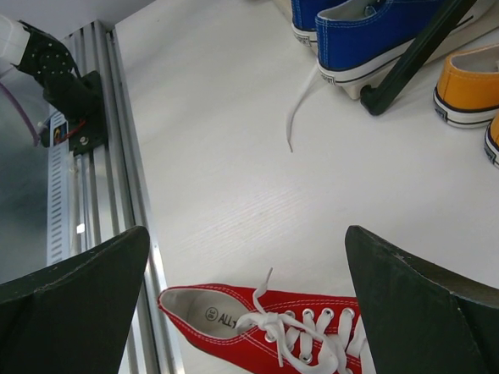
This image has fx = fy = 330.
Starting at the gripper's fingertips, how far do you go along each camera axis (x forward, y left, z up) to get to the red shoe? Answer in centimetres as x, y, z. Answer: 10.5, -3.8, -10.6
